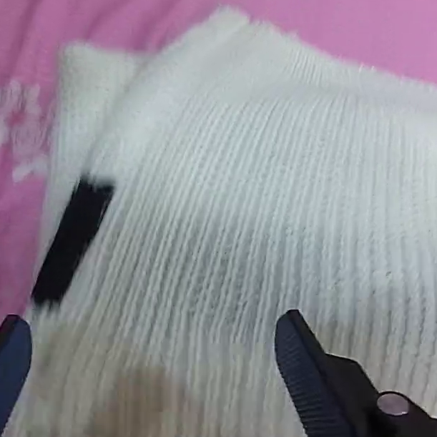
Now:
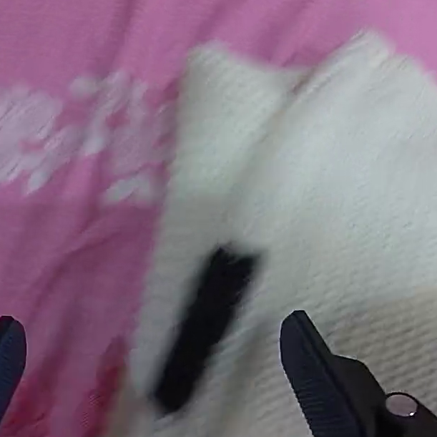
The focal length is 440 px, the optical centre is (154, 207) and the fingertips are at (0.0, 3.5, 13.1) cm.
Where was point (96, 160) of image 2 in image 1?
[2, 151]
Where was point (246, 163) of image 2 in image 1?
[102, 126]
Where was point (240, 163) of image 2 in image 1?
[97, 127]
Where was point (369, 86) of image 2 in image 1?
[220, 51]
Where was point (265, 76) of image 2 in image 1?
[120, 59]
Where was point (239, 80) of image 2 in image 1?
[101, 67]
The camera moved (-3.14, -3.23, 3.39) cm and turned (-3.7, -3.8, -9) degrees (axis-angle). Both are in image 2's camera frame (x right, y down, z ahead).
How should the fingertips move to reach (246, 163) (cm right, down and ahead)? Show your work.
In image 1: (102, 126)
Lens distortion: small
Corrected for the turn = (102, 126) rotated by (3.7, 3.8, 9) degrees = (146, 92)
Disparity in x = 146 - 246 = -100 px
Pixels from centre = 146 - 154 = -8 px
Depth = (focal length * move right - pixels from centre * move ahead) / disparity = (440 * (-3.14) - (-8) * 3.39) / (-100) = (-1381.6 - (-27.12)) / (-100) = -1354.48 / (-100) = 13.5 cm
Right of the camera = (x - centre x) * depth / focal length = (246 - 154) * 13.5 / 440 = 2.8 cm
Down from the camera = (y - centre y) * depth / focal length = (163 - 207) * 13.5 / 440 = -1.4 cm
From the fingertips = (right, down, depth) - fingertips = (2.8, -1.4, 13.5) - (0.0, 3.5, 13.1) = (2.8, -4.9, 0.4) cm
Between the fingers? no
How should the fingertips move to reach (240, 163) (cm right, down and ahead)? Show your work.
In image 1: (97, 127)
Lens distortion: small
Corrected for the turn = (97, 127) rotated by (3.7, 3.8, 9) degrees = (141, 92)
Disparity in x = 141 - 240 = -99 px
Pixels from centre = 141 - 154 = -13 px
Depth = (focal length * move right - pixels from centre * move ahead) / disparity = (440 * (-3.14) - (-13) * 3.39) / (-99) = (-1381.6 - (-44.07)) / (-99) = -1337.53 / (-99) = 13.5 cm
Right of the camera = (x - centre x) * depth / focal length = (240 - 154) * 13.5 / 440 = 2.6 cm
Down from the camera = (y - centre y) * depth / focal length = (163 - 207) * 13.5 / 440 = -1.4 cm
From the fingertips = (right, down, depth) - fingertips = (2.6, -1.4, 13.5) - (0.0, 3.5, 13.1) = (2.6, -4.9, 0.4) cm
Between the fingers? no
